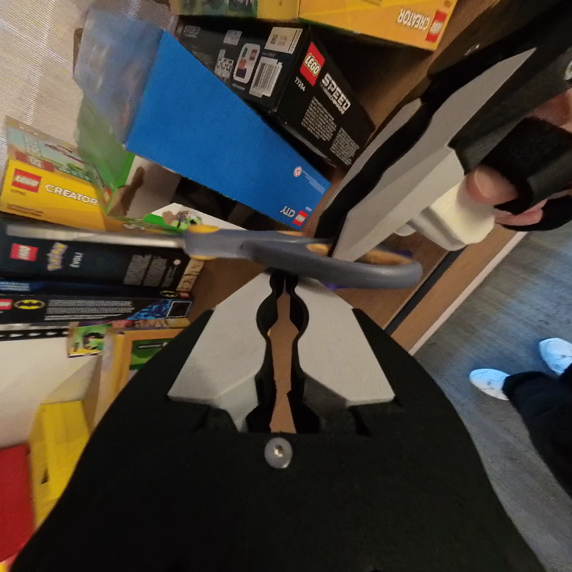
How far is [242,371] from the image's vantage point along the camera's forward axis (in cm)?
7.2

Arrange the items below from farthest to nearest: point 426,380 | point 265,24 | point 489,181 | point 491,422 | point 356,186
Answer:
point 491,422 > point 265,24 > point 356,186 > point 489,181 > point 426,380

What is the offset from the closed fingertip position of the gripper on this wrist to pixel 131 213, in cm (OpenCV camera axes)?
(-17.9, -7.0, 12.7)

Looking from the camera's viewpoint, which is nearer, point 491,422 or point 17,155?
point 17,155

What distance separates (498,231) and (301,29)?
677mm

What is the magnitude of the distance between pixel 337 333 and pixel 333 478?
0.145ft

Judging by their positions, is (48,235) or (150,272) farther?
(150,272)

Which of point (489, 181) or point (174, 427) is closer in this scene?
point (174, 427)

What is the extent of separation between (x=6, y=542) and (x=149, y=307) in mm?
789

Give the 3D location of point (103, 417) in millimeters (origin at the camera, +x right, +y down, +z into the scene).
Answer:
(-46, 33, 61)

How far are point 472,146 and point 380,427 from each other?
9.9cm

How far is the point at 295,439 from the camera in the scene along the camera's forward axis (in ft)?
0.171

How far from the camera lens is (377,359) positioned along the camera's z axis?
0.075 m

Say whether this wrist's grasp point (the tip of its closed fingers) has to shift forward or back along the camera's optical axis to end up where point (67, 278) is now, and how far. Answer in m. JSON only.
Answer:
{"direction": "forward", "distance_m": 0.180}

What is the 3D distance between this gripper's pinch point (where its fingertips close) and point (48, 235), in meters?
0.325

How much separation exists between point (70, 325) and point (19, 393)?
1.411ft

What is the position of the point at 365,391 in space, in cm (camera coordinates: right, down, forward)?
(2.2, 2.9, 6.6)

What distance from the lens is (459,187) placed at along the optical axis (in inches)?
4.12

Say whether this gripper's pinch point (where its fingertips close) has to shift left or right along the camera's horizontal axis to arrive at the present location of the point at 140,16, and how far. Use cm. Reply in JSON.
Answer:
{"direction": "left", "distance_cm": 23.7}

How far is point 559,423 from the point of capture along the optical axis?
0.500m

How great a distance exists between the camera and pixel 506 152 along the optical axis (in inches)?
3.74

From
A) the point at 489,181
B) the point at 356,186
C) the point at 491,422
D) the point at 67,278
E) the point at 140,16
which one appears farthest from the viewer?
the point at 491,422

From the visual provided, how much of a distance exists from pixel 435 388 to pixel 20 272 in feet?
1.430

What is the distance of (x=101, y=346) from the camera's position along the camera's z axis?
0.507 m

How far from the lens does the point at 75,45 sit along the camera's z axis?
310 millimetres

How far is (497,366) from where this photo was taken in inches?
42.26

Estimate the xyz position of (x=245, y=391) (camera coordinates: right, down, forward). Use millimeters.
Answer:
(-12, 30, 69)
